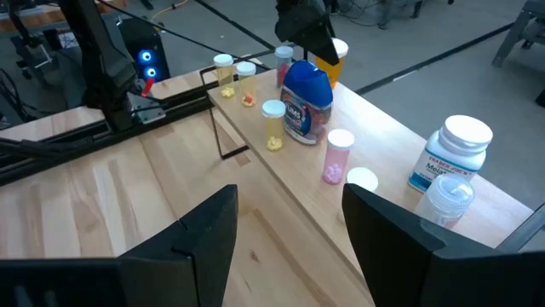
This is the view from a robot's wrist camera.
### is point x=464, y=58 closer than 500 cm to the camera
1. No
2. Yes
2

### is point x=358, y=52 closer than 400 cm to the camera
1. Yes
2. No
1

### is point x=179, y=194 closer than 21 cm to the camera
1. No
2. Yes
1

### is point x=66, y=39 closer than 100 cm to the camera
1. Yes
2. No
2

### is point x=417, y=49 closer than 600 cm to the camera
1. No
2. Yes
2

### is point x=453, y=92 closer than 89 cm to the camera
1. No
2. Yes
1

